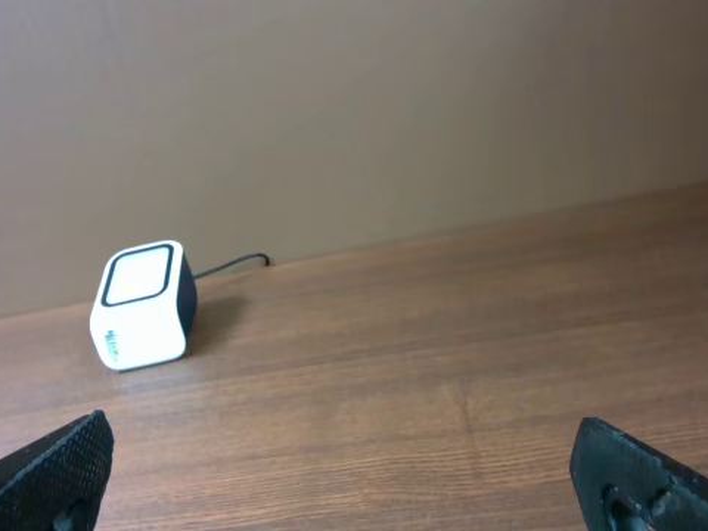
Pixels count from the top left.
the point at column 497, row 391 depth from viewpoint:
35.2 cm.
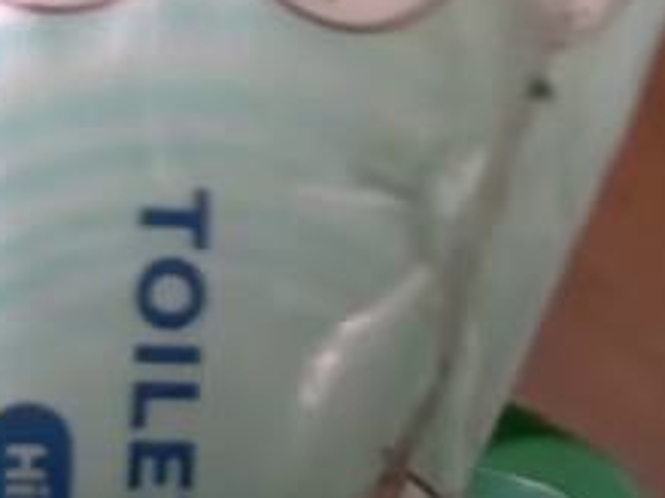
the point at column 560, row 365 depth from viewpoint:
32.1 cm.
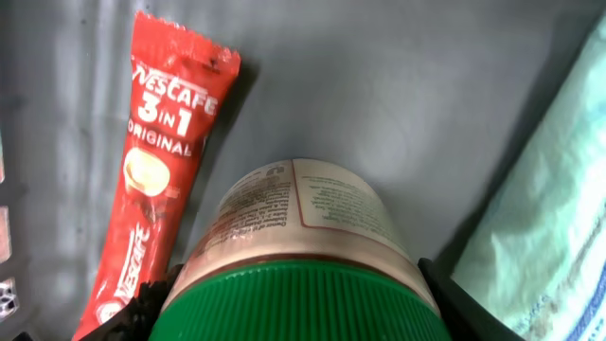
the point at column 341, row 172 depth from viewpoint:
11.4 cm.
